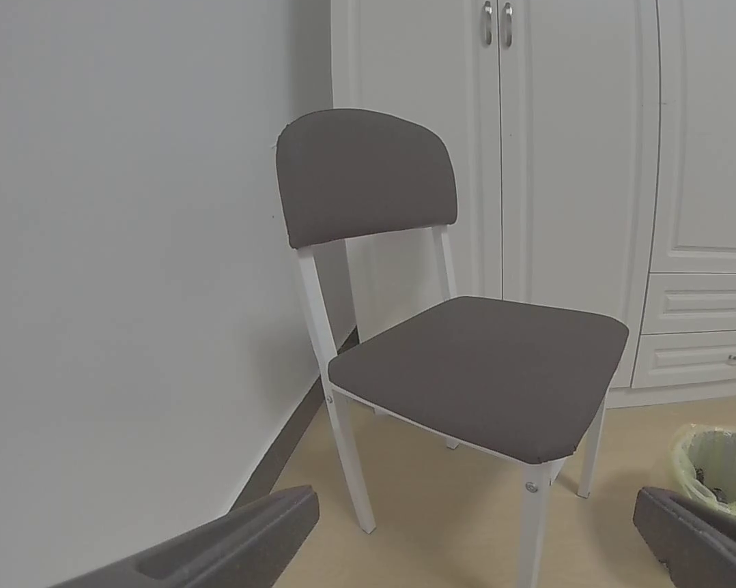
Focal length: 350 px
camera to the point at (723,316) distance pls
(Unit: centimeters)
Roughly 68.1 centimeters.

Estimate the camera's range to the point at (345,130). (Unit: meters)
0.538 meters.

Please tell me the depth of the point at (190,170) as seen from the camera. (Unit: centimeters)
Roughly 71.3 centimeters from the viewpoint.

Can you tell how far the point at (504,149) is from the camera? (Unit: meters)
Maybe 0.754 meters.

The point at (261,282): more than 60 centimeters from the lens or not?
yes

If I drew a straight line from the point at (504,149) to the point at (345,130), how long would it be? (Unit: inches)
Estimated: 16.4 inches.

